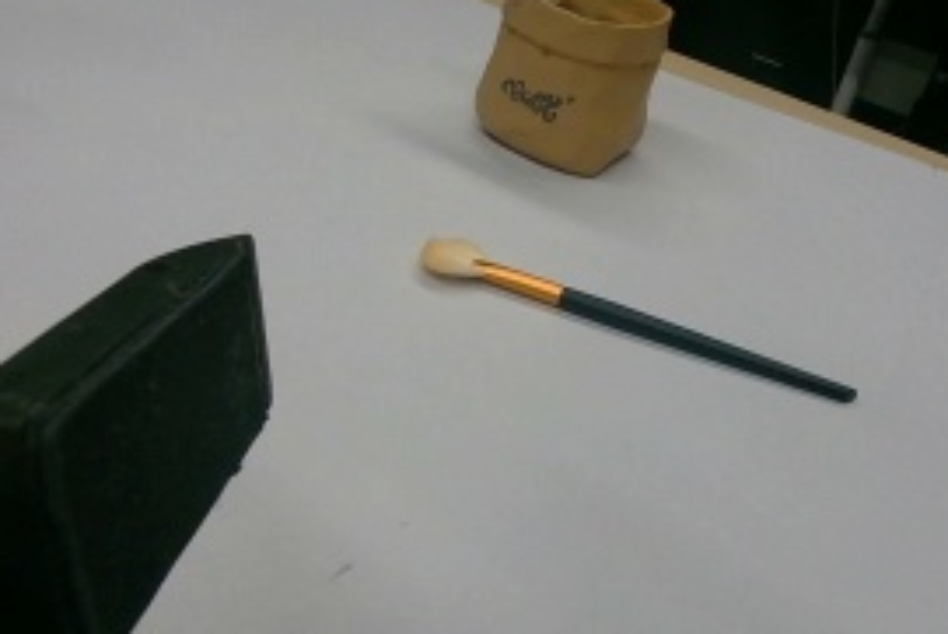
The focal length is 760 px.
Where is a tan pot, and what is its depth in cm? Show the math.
Location: (578, 47)
Edge pixels: (499, 45), (645, 94)
Size in pixels = sqrt((645 - 499)^2 + (94 - 45)^2) = 154 px
Physical size: about 7.1 cm
Depth = focal length * physical size / size in pixels = 760 * 7.1 / 154 = 35.0 cm
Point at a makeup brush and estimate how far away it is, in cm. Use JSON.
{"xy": [456, 257], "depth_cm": 28.0}
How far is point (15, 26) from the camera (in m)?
0.40
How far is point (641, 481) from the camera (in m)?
0.22
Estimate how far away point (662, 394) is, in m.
0.25
